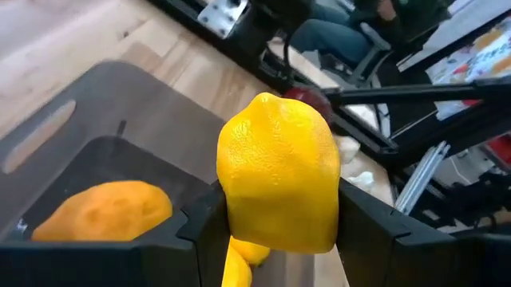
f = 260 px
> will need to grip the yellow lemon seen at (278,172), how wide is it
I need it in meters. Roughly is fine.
0.04m
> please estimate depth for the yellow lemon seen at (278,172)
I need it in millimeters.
83mm
